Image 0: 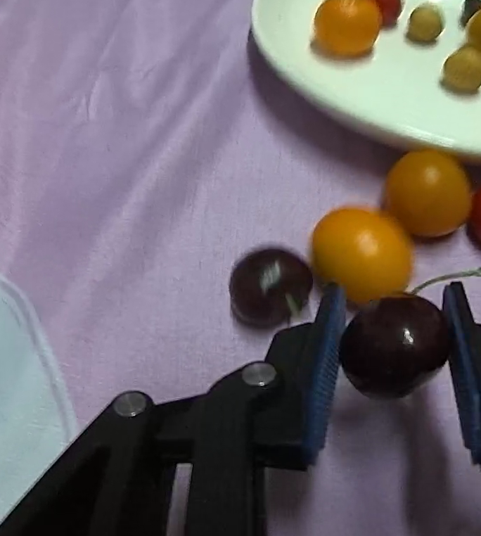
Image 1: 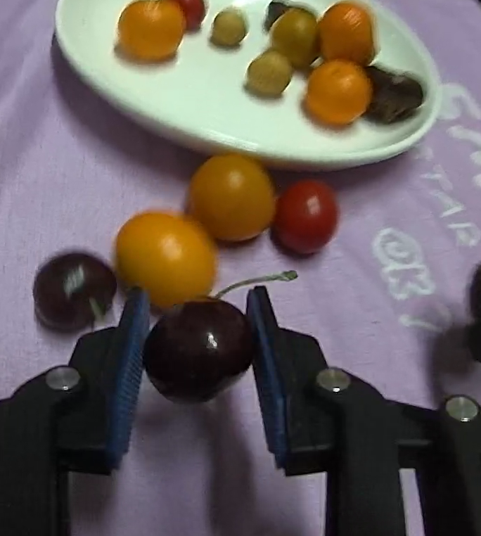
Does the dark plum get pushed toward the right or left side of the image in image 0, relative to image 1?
right
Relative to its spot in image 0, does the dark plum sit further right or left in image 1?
left
